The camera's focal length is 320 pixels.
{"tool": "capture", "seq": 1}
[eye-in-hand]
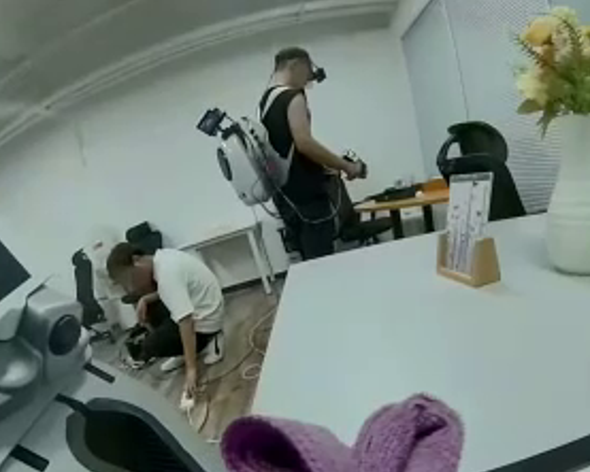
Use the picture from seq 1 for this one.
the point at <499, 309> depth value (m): 0.3
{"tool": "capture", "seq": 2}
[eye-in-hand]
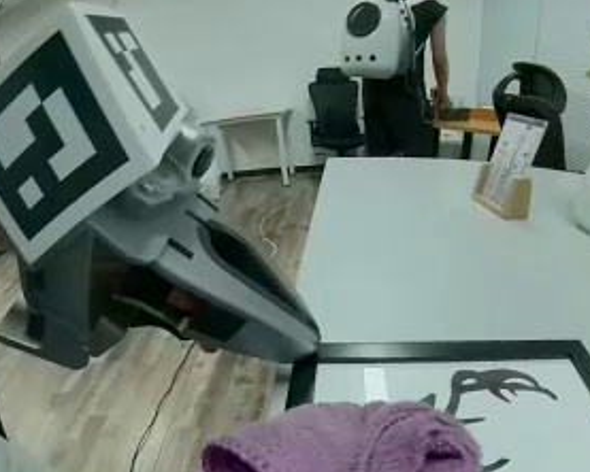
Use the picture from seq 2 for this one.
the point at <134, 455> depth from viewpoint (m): 1.0
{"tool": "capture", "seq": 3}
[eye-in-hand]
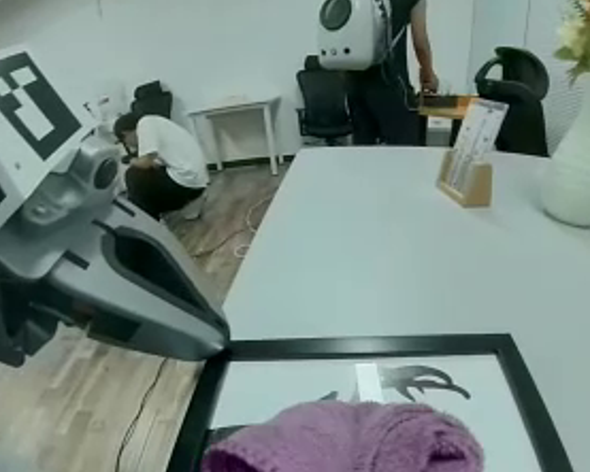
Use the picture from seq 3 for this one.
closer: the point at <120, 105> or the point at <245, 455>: point at <245, 455>
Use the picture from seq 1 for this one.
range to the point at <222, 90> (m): 3.9
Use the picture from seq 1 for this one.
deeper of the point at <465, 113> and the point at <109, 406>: point at <465, 113>
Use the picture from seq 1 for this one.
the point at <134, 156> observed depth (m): 4.0
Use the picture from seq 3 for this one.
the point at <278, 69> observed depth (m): 3.5
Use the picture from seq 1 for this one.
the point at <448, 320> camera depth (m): 0.3
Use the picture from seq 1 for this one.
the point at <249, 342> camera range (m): 2.4
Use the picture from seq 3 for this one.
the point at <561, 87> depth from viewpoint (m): 1.6
